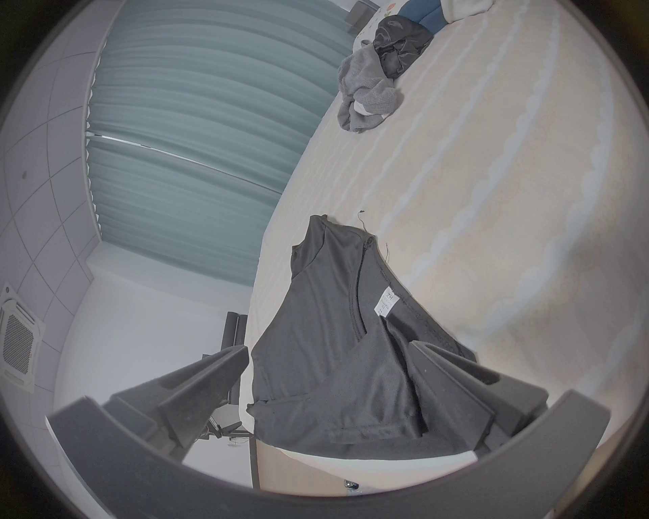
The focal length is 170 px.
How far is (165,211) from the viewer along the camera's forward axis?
5.031ft

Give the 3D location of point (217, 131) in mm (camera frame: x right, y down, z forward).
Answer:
(-931, -1117, 1162)

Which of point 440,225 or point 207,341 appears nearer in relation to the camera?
point 440,225

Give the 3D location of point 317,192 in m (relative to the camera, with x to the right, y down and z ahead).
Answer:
(-0.020, -0.203, 0.510)

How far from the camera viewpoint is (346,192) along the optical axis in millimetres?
334

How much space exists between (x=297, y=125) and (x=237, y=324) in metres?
2.425

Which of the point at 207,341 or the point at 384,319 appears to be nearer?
the point at 384,319

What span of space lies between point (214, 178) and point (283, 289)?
1.600 meters

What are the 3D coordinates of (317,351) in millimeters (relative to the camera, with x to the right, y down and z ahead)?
(-10, 144, 254)

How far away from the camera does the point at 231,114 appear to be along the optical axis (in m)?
1.088

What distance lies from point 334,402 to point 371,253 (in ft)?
0.622

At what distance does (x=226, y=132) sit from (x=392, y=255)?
68.73 inches

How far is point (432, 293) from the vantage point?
0.443ft

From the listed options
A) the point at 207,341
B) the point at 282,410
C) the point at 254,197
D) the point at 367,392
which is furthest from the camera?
the point at 207,341

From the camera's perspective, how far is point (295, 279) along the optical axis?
0.419 meters

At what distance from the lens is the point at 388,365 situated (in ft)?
0.452

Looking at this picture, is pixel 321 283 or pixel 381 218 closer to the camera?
pixel 381 218

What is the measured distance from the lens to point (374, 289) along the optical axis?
197mm

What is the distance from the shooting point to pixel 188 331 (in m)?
1.827

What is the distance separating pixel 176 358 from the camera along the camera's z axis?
1.563m

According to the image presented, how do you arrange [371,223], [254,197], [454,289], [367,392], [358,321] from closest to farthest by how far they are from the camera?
[454,289], [367,392], [358,321], [371,223], [254,197]

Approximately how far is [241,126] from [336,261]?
161.9 cm

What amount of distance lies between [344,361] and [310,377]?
0.102 meters
